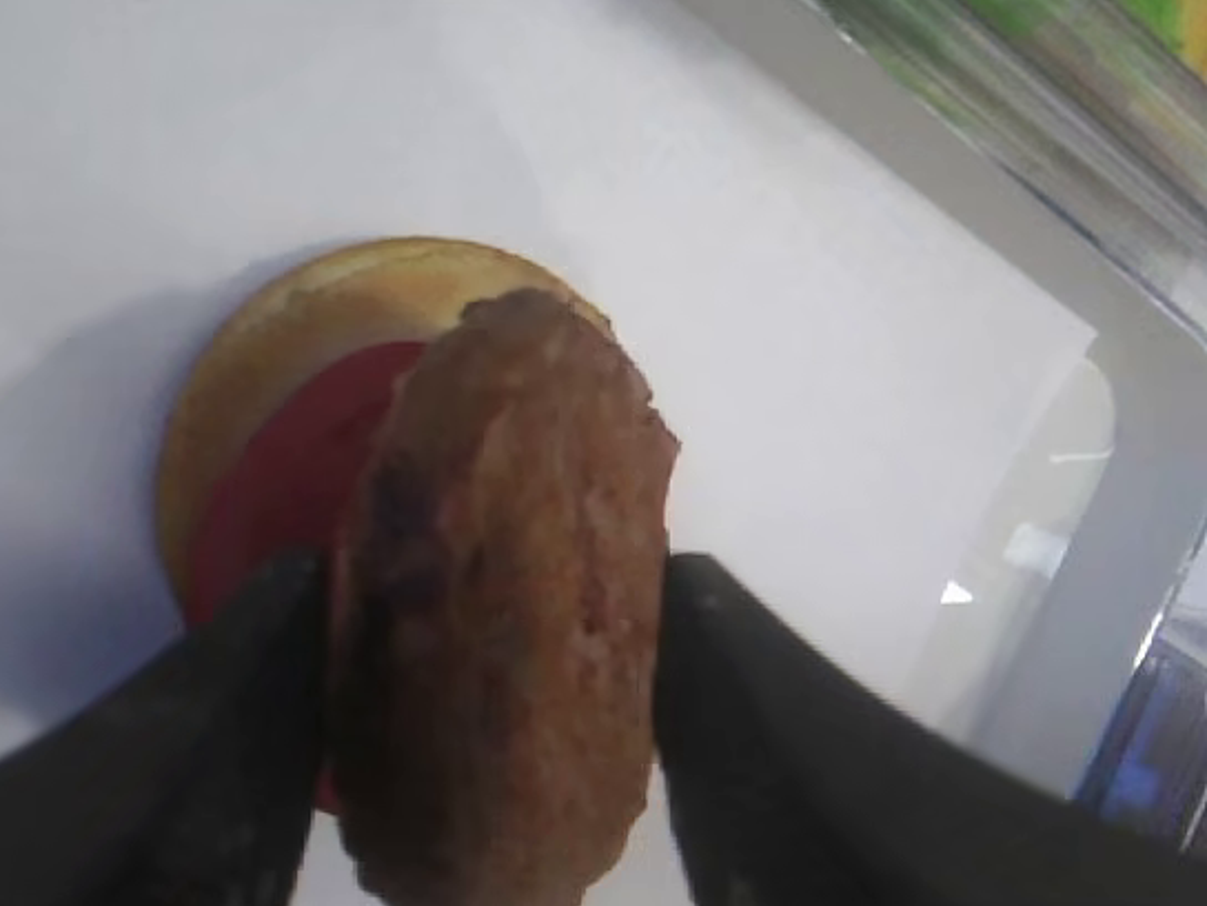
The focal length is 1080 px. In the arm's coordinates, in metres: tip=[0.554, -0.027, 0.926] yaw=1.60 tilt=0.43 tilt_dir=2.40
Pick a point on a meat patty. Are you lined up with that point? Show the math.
Meat patty: pixel (498, 698)
Where the gripper would land: (499, 633)
Error right in the image ≈ -0.006 m
Error up in the image ≈ -0.001 m
Image right, in the arm's axes = (cos(yaw), sin(yaw)) = (cos(1.60), sin(1.60)) = (-0.029, 1.000)
Image up, in the arm's axes = (-sin(yaw), cos(yaw)) = (-1.000, -0.029)
Move = error right · image right + error up · image up = -0.006 · (-0.029, 1.000) + (-0.001) · (-1.000, -0.029) = (0.001, -0.006) m
Goal = tip + move = (0.554, -0.027) + (0.001, -0.006) = (0.555, -0.033) m
Distance to move = √(0.001² + (-0.006)²) = 0.006 m
Lined up (within 0.02 m)? 0.006 < 0.02, so yes
